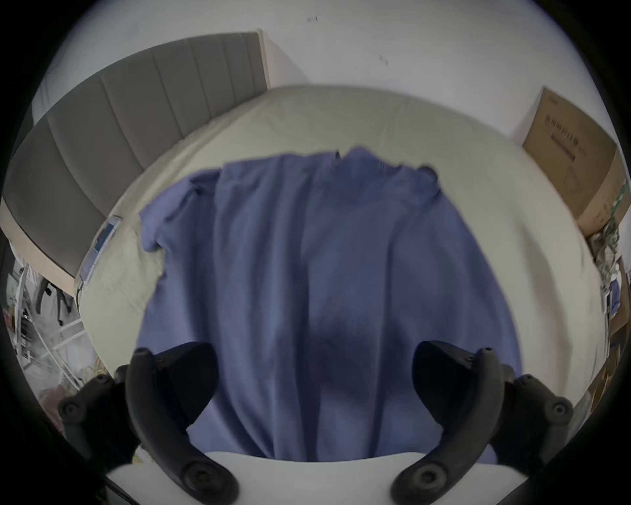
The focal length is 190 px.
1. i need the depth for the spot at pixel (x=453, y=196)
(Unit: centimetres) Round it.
20 centimetres.
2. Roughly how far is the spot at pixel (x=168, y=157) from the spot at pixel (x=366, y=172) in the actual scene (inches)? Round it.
18 inches.
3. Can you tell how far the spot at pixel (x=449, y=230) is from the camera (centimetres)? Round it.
17 centimetres.
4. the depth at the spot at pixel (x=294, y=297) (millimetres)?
131 millimetres.
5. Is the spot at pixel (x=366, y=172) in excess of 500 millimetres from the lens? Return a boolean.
False
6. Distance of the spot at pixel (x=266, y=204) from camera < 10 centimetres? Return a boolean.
False
